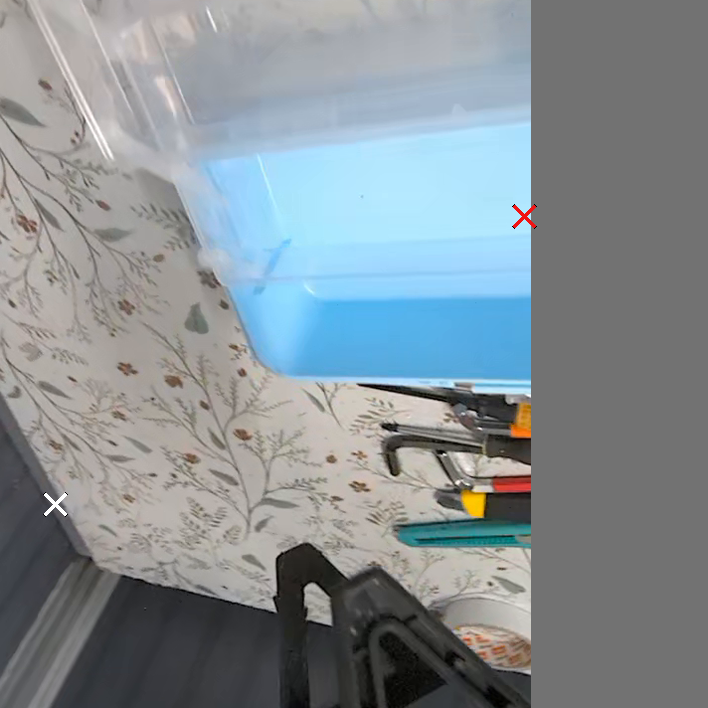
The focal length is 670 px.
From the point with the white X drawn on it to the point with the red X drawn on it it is 650mm.
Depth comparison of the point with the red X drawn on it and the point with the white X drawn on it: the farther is the point with the white X drawn on it.
